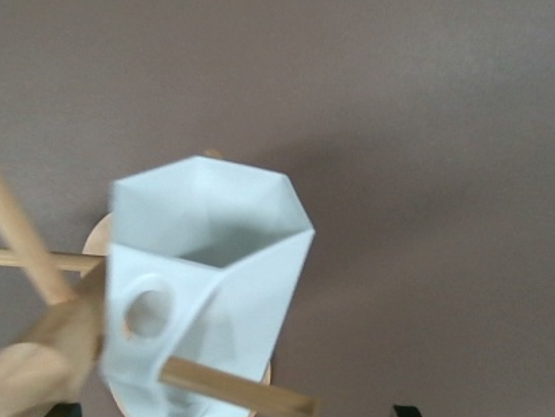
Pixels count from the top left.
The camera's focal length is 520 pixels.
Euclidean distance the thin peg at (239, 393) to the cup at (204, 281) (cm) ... 3.9
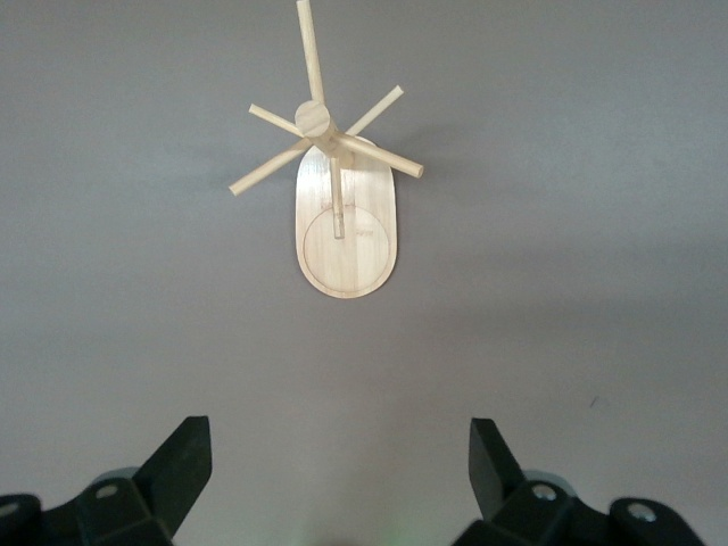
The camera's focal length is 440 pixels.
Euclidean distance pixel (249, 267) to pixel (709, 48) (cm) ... 66.5
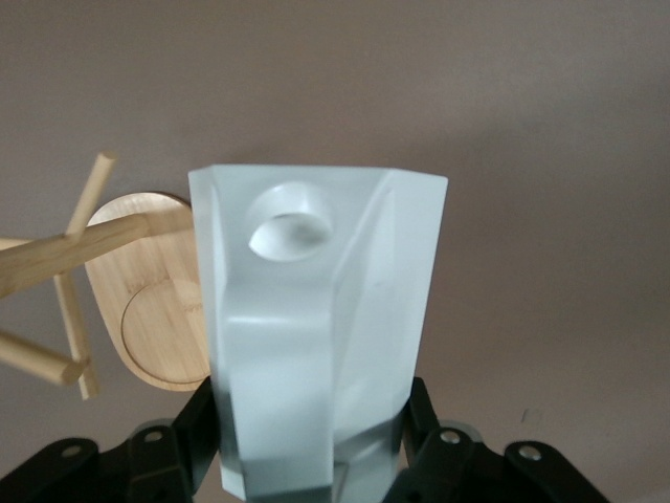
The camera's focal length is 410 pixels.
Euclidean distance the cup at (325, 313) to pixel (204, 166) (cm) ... 36.6
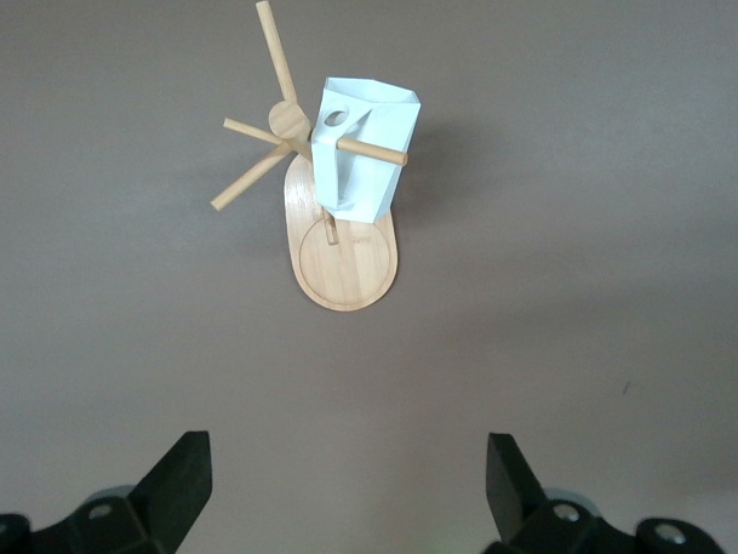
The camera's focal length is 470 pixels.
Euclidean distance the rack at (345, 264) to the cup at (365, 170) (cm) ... 24.8
